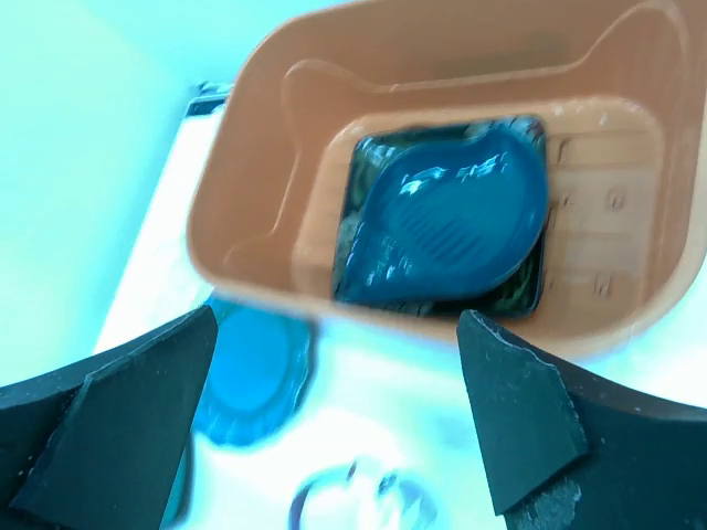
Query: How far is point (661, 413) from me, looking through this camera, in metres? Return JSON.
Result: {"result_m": 0.067}
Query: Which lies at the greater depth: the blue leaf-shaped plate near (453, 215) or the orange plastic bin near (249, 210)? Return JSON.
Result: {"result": "orange plastic bin"}
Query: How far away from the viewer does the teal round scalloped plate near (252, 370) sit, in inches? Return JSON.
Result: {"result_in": 20.1}
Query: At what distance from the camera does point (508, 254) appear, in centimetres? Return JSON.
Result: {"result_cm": 34.7}
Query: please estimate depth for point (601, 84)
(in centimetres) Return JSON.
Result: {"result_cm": 36.9}
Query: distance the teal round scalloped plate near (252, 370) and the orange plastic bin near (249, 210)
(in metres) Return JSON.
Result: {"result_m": 0.191}
